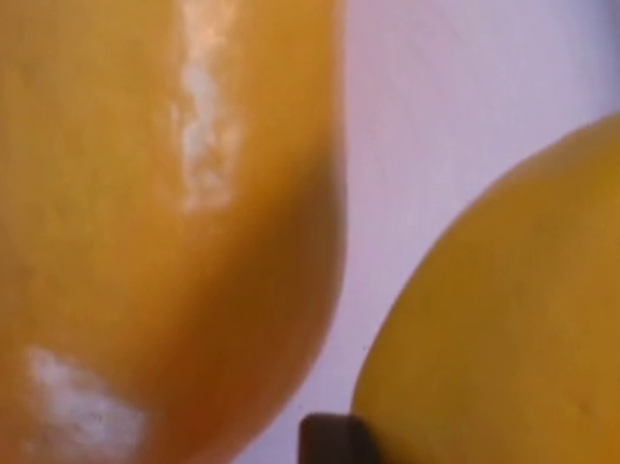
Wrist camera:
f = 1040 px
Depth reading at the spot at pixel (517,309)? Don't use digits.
Nine centimetres.

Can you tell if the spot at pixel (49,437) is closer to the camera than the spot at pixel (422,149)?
Yes.

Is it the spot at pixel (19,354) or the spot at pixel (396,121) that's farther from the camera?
The spot at pixel (396,121).

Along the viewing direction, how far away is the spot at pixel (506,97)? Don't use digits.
Nineteen centimetres.

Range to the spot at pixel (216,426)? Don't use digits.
Sixteen centimetres.

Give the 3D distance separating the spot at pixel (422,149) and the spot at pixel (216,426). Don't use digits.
Seven centimetres.

